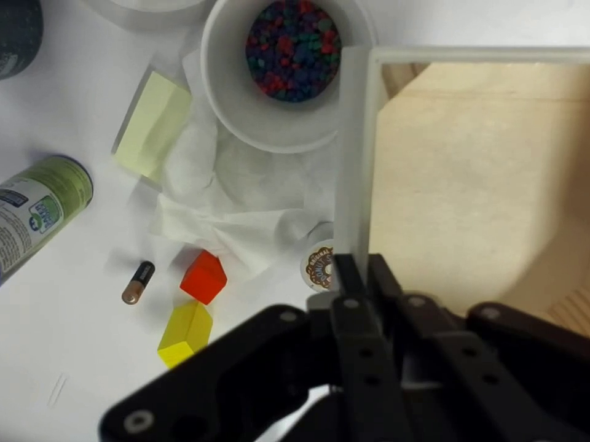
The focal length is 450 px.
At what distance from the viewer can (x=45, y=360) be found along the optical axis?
44.4 cm

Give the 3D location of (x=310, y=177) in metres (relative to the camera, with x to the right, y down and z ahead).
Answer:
(0.011, -0.034, 0.352)

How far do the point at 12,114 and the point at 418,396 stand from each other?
1.187ft

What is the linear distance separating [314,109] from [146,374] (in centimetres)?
32.6

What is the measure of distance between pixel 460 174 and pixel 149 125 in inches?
8.94

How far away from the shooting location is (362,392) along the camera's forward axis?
84 mm

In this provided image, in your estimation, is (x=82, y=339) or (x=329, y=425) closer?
(x=329, y=425)

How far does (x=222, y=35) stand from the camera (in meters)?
0.234

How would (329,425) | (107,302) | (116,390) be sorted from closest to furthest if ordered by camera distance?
(329,425) < (107,302) < (116,390)

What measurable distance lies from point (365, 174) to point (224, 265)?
26.1 centimetres

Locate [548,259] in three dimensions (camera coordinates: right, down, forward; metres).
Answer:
(0.124, 0.019, 0.226)

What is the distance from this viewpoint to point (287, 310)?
0.121 m

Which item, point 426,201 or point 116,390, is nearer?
point 426,201

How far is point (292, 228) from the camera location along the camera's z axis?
1.234 ft

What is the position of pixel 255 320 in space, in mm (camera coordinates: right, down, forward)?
(-10, 26, 119)

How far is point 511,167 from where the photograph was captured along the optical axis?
0.208 m

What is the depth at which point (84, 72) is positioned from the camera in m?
0.325

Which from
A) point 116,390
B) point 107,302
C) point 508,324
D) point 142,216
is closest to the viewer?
point 508,324

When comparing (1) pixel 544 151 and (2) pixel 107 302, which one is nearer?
(1) pixel 544 151

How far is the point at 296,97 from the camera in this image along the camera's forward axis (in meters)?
0.307

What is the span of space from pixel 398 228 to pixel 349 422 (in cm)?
14.7

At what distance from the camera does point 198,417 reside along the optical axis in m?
0.086

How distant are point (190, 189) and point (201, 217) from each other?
0.178 ft
